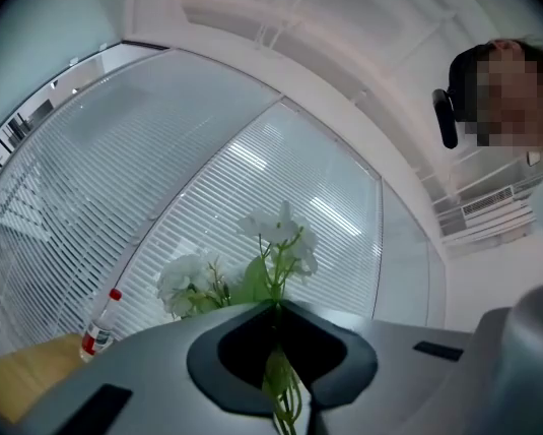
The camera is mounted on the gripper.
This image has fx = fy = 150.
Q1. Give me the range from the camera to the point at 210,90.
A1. 29.1 inches

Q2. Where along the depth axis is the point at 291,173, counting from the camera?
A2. 29.7 inches

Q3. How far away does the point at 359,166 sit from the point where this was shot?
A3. 43.4 inches

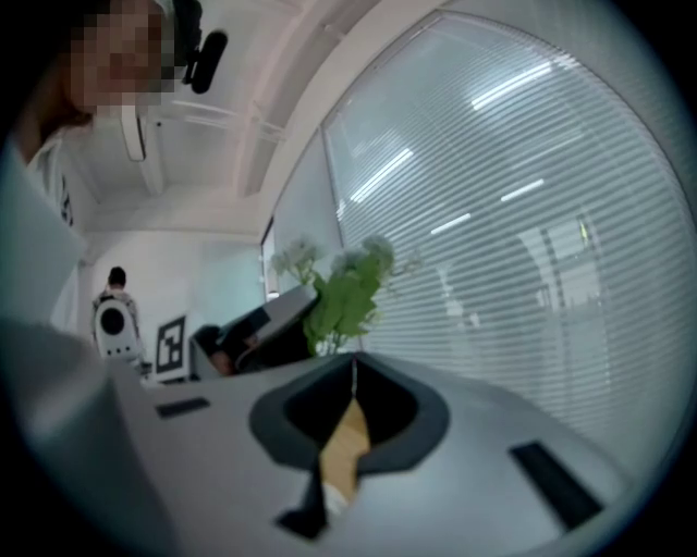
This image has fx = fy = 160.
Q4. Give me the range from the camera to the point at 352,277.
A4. 6.3 inches

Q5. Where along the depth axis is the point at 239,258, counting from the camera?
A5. 85.0 inches

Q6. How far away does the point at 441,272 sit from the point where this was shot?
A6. 16.2 inches

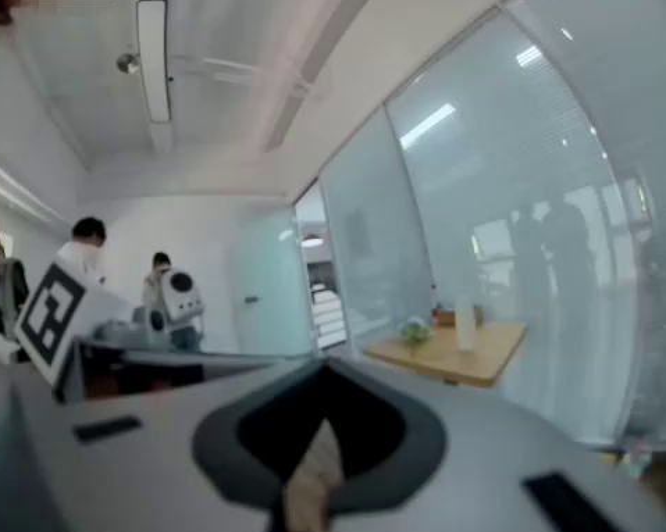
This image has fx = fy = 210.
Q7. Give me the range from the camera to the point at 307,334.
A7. 113.6 inches

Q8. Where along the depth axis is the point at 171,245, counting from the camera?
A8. 89.7 inches

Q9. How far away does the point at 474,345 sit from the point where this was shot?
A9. 27.3 inches

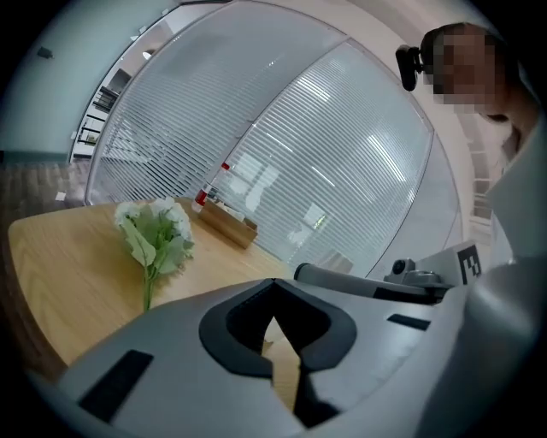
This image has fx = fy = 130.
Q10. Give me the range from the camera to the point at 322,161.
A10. 22.6 inches

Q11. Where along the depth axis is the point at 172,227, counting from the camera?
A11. 7.4 inches

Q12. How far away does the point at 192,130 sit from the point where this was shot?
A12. 19.3 inches

